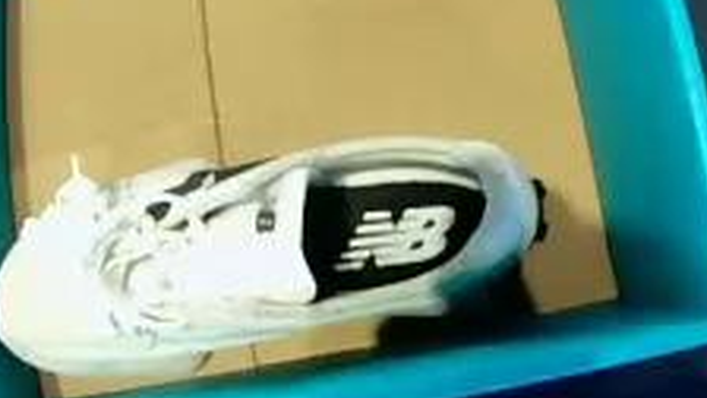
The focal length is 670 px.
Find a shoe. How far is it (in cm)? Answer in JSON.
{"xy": [149, 273], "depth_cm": 27.2}
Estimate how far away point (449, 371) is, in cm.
24.5
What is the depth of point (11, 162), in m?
0.353
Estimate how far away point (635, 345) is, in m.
0.237
